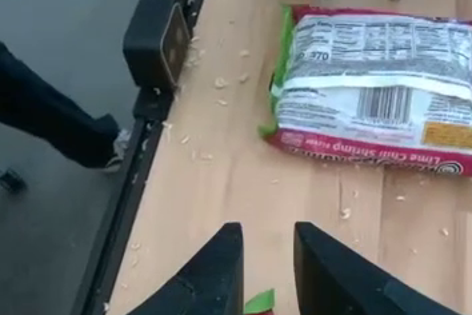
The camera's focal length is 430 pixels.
Out of the packet located at (375, 103) and the black frame rail located at (168, 10), the TCP is closer to the packet.
